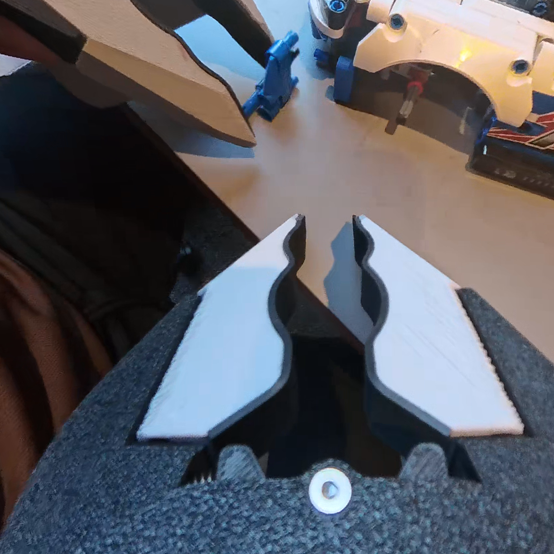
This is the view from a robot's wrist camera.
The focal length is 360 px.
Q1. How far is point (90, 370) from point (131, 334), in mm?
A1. 45 mm

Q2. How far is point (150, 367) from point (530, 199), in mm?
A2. 171 mm

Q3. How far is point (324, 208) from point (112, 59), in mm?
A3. 90 mm

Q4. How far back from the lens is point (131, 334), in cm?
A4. 25.1 cm

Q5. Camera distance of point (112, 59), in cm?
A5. 11.5 cm

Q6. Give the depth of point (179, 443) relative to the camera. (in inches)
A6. 2.6 in

